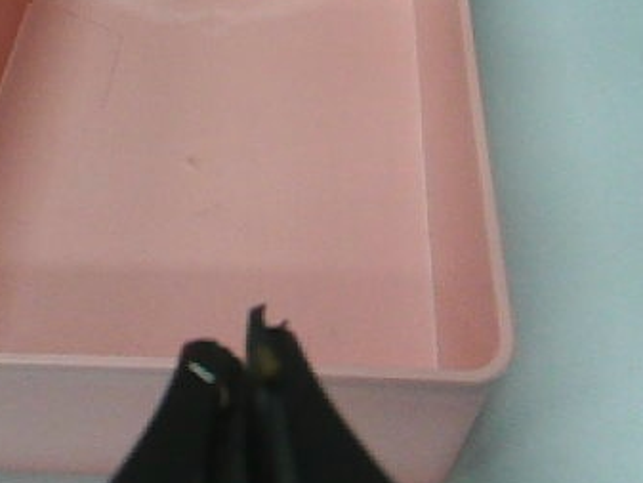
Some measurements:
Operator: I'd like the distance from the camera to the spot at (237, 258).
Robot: I'd say 409 mm.
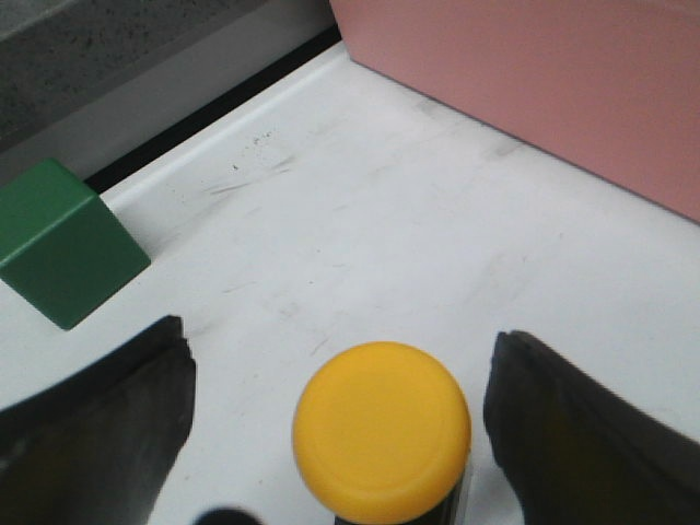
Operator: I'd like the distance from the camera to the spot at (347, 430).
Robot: I'd say 110 mm.
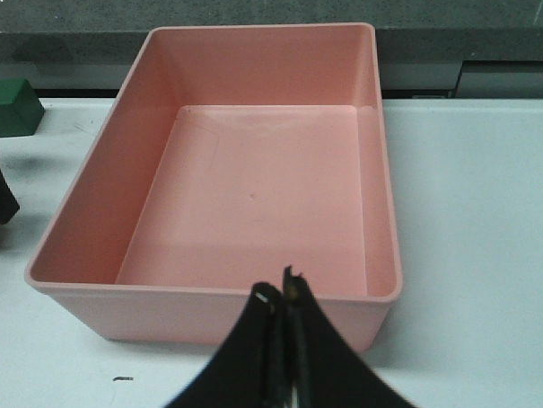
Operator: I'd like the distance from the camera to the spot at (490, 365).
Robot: I'd say 328 mm.
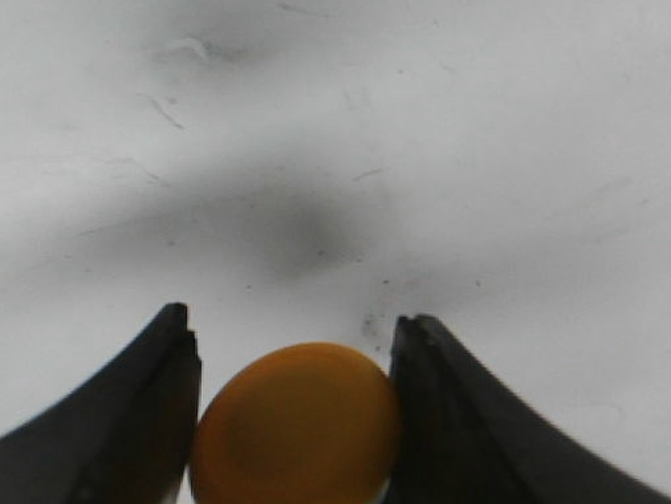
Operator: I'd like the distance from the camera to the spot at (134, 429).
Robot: I'd say 82 mm.
